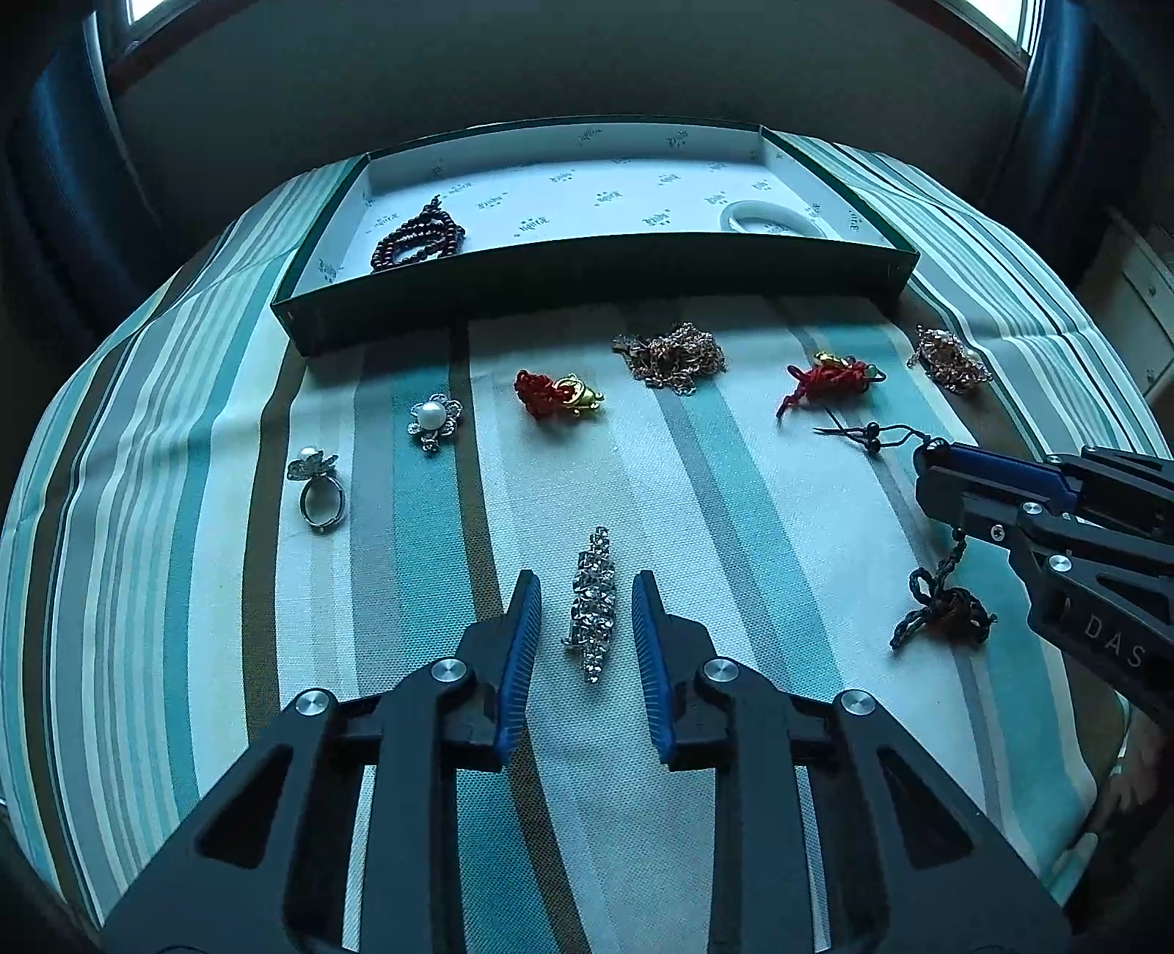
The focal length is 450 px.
**Ignore everything else; how wide is the rhinestone clip?**
1.2 cm

**Which one is closer to the lens, the tassel or the green box, in this image?**
The tassel

**Which one is more distant from the lens: the pearl brooch or the rhinestone clip?**
The pearl brooch

